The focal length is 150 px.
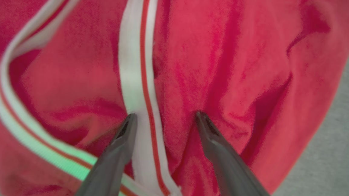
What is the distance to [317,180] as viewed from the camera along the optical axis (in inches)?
5.44

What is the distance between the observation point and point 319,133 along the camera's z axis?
5.55 inches

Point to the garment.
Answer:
(233, 65)

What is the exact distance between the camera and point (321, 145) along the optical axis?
14.0cm

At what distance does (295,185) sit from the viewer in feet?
0.444

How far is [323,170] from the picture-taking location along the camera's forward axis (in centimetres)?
13.9
